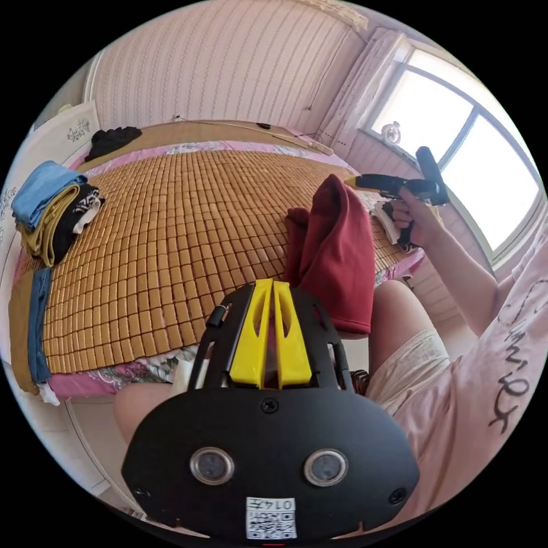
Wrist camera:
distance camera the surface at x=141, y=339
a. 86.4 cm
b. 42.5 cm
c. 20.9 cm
c
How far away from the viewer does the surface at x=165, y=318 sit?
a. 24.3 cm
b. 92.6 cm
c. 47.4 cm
a
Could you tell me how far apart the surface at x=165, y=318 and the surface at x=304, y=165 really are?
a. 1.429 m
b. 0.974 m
b
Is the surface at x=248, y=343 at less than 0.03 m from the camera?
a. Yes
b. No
b
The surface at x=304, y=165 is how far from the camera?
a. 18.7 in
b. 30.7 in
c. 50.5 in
b
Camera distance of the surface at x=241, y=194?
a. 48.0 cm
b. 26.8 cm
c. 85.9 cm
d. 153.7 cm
a
